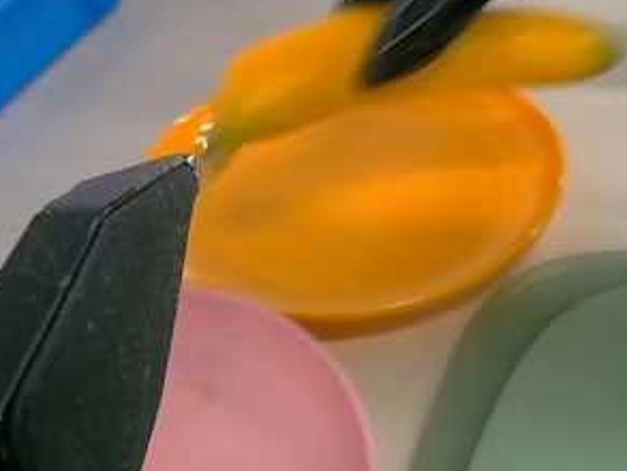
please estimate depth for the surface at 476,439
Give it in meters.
About 0.28 m.
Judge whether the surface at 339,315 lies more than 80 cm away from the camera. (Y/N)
N.
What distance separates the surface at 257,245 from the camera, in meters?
About 0.37 m.
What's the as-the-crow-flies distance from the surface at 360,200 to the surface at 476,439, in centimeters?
About 14 cm.
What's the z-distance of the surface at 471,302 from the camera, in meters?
About 0.33 m.
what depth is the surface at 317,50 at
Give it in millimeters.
About 318 mm.
